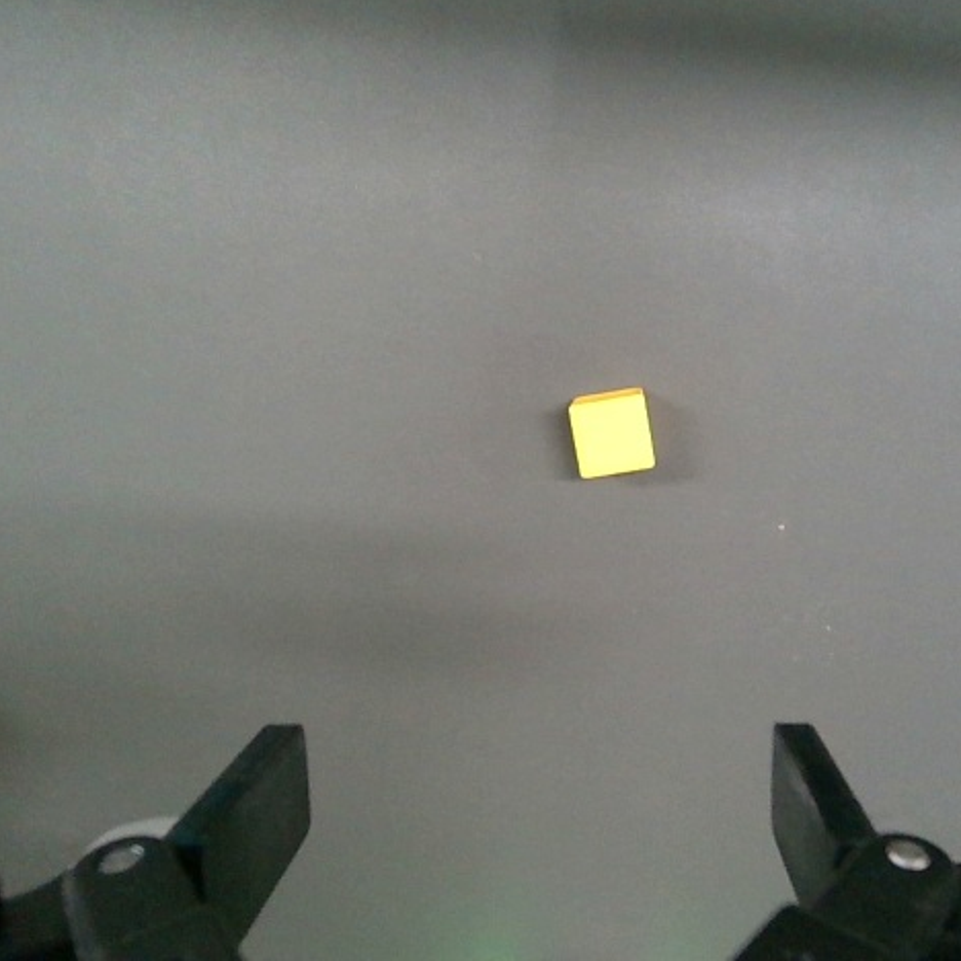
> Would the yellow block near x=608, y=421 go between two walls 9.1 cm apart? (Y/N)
Y.
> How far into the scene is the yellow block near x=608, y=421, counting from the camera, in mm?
519
